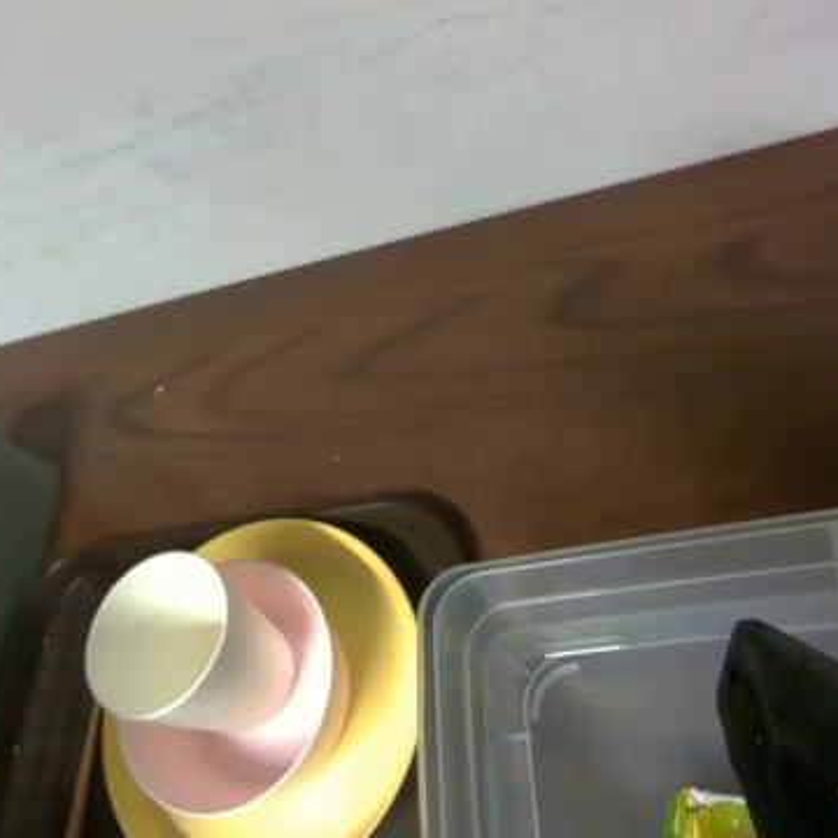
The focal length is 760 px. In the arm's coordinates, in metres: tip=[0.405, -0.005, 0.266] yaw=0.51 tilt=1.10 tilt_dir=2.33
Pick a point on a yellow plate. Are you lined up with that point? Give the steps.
Yellow plate: pixel (336, 804)
Spot straight below the gripper: below the image
Error right in the image ≈ -0.125 m
Error up in the image ≈ 0.027 m
Image right, in the arm's axes = (cos(yaw), sin(yaw)) = (cos(0.51), sin(0.51)) = (0.873, 0.488)
Image up, in the arm's axes = (-sin(yaw), cos(yaw)) = (-0.488, 0.873)
Move = error right · image right + error up · image up = -0.125 · (0.873, 0.488) + 0.027 · (-0.488, 0.873) = (-0.122, -0.037) m
New position = tip + move = (0.405, -0.005) + (-0.122, -0.037) = (0.283, -0.042) m
Length of the move = √((-0.122)² + (-0.037)²) = 0.127 m
Lined up (within 0.02 m)? 0.127 ≥ 0.02, so no
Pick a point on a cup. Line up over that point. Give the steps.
Cup: pixel (187, 650)
Spot straight below the gripper: below the image
Error right in the image ≈ -0.165 m
Error up in the image ≈ 0.083 m
Image right, in the arm's axes = (cos(yaw), sin(yaw)) = (cos(0.51), sin(0.51)) = (0.873, 0.488)
Image up, in the arm's axes = (-sin(yaw), cos(yaw)) = (-0.488, 0.873)
Move = error right · image right + error up · image up = -0.165 · (0.873, 0.488) + 0.083 · (-0.488, 0.873) = (-0.185, -0.008) m
New position = tip + move = (0.405, -0.005) + (-0.185, -0.008) = (0.220, -0.013) m
Length of the move = √((-0.185)² + (-0.008)²) = 0.185 m
Already lined up (within 0.02 m)? 0.185 ≥ 0.02, so no
